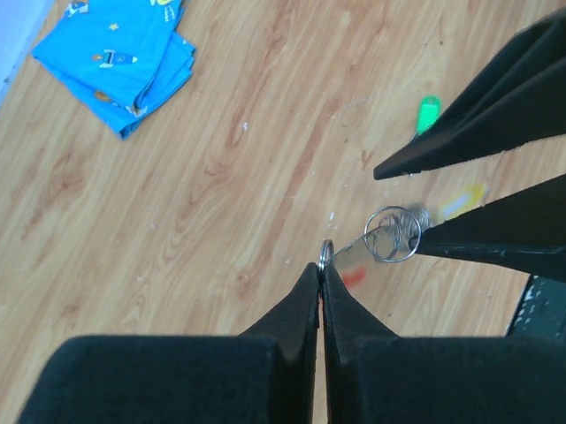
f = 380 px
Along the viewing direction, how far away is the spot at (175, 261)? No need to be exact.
The camera is 47 cm from the spot at (175, 261).

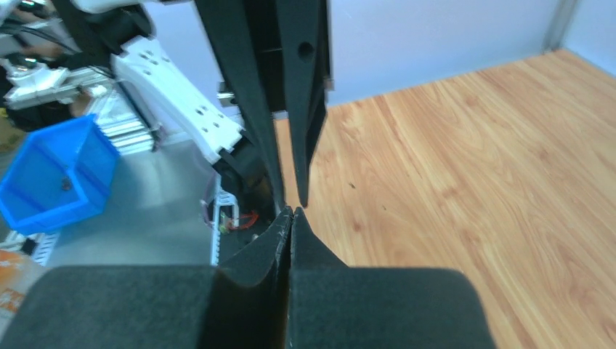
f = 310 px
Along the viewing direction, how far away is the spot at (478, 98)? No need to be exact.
The camera is 67 cm from the spot at (478, 98).

